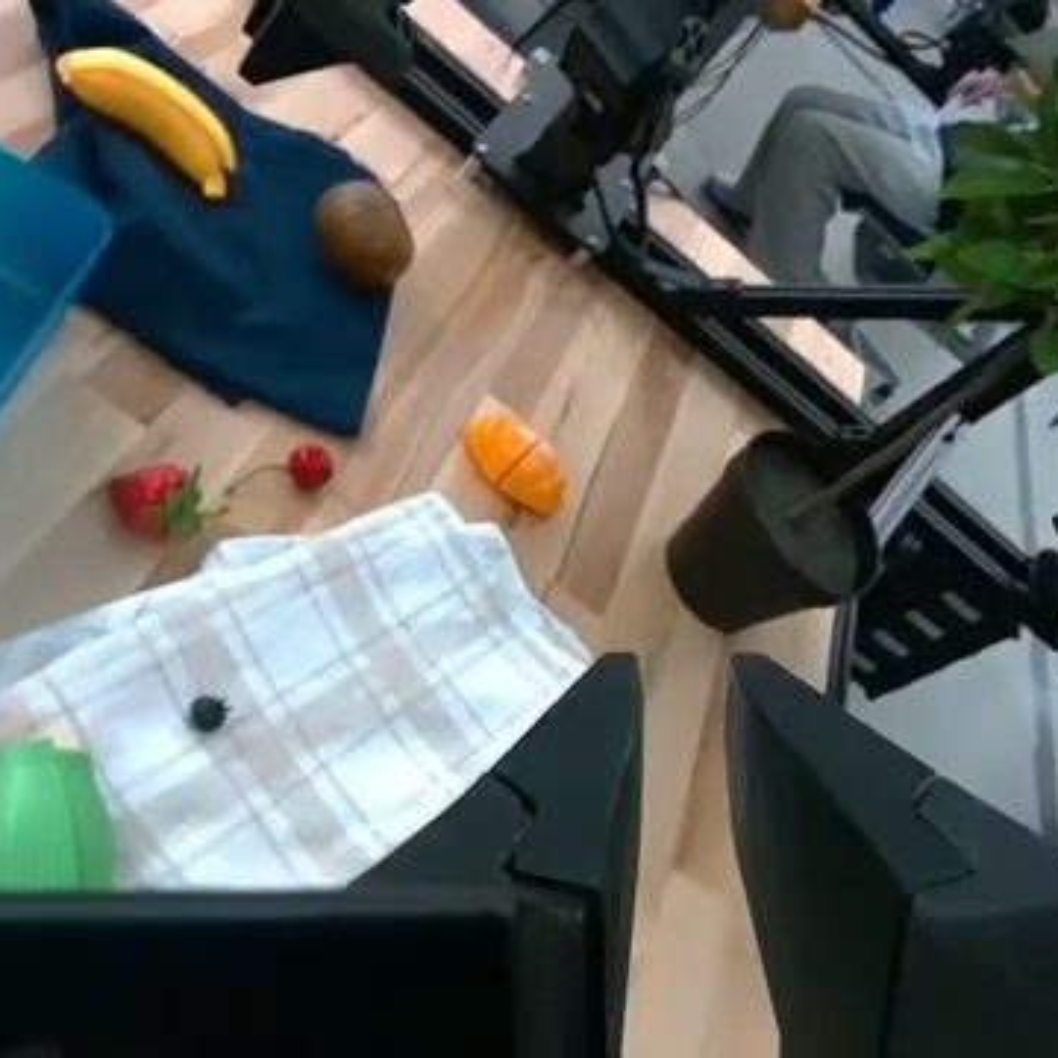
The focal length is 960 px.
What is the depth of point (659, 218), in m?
0.853
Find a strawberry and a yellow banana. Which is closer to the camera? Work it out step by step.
Strawberry: pixel (157, 489), depth ≈ 41.9 cm
Yellow banana: pixel (113, 77), depth ≈ 49.0 cm
Compare the depths: 41.9 < 49.0
Closer: strawberry
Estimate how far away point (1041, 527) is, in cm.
288.1
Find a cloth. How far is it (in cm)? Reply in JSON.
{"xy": [380, 648], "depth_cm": 45.9}
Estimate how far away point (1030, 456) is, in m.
3.078
